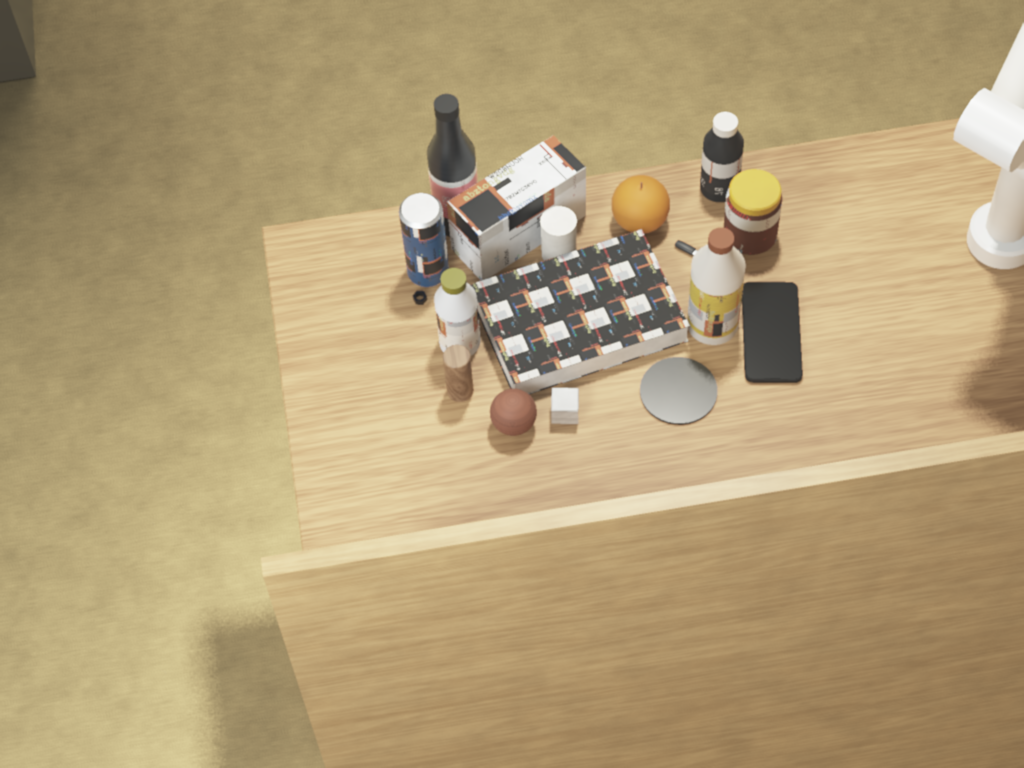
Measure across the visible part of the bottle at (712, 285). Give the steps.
Real size ~ 6.3 cm
Edge pixels: (690, 283), (742, 288)
Apparent size = sqrt((742 - 690)**2 + (288 - 283)**2) = 52 px
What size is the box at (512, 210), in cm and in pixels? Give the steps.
Real size ~ 19.7 cm
Edge pixels: (452, 249), (583, 166)
Apparent size = sqrt((583 - 452)**2 + (249 - 166)**2) = 155 px
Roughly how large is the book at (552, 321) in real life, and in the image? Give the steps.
Real size ~ 23.3 cm
Edge pixels: (490, 342), (668, 283)
Apparent size = sqrt((668 - 490)**2 + (342 - 283)**2) = 188 px
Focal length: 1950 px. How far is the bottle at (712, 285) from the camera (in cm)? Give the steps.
Distance from the camera = focal length * real size / apparent size = 1950 * 6.3 / 52 = 236.2 cm
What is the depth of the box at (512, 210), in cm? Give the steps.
Distance from the camera = focal length * real size / apparent size = 1950 * 19.7 / 155 = 247.8 cm
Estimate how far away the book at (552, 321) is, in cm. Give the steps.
Distance from the camera = focal length * real size / apparent size = 1950 * 23.3 / 188 = 241.7 cm
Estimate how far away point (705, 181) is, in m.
2.487
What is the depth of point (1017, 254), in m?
2.412
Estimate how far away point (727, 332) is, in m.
2.379
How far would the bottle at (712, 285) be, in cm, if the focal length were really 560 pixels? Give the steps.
Distance from the camera = focal length * real size / apparent size = 560 * 6.3 / 52 = 67.8 cm
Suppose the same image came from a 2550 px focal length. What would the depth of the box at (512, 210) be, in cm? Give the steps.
Distance from the camera = focal length * real size / apparent size = 2550 * 19.7 / 155 = 324.1 cm
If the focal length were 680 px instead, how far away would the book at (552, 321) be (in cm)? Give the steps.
Distance from the camera = focal length * real size / apparent size = 680 * 23.3 / 188 = 84.3 cm
